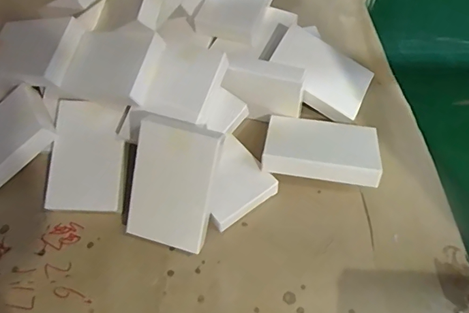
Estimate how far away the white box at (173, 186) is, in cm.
37.6
